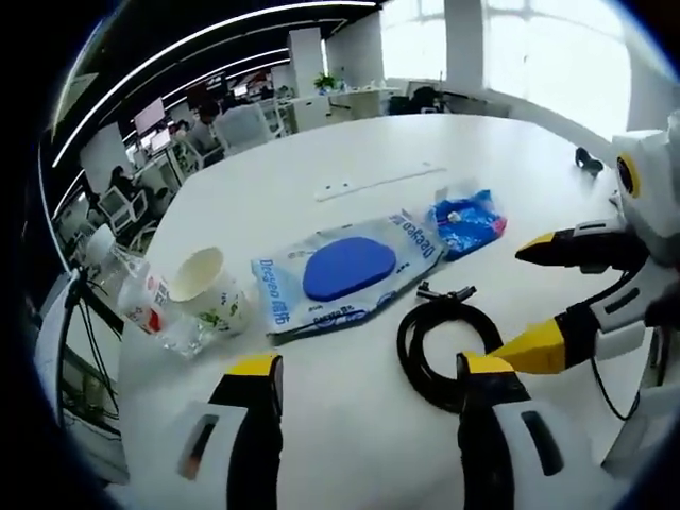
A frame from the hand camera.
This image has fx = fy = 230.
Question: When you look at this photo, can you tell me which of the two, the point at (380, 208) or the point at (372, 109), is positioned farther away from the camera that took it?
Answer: the point at (372, 109)

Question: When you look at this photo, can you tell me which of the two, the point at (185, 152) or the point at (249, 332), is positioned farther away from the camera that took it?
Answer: the point at (185, 152)

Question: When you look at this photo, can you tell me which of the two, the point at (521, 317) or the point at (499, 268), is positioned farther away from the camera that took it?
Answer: the point at (499, 268)

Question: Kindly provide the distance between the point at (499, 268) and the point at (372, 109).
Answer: 129.3 inches

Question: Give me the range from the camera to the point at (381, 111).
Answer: 99.0 inches

